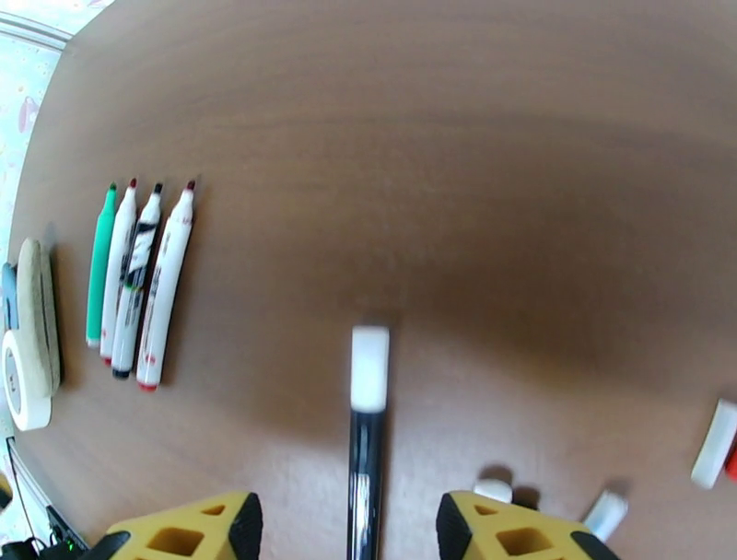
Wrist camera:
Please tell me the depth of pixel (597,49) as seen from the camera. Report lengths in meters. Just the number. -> 0.122
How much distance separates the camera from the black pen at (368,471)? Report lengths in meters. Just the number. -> 0.157
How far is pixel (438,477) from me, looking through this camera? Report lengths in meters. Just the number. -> 0.159
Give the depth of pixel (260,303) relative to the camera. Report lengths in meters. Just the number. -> 0.191
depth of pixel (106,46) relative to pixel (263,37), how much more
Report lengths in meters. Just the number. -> 0.091
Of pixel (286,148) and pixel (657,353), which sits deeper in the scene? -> pixel (286,148)
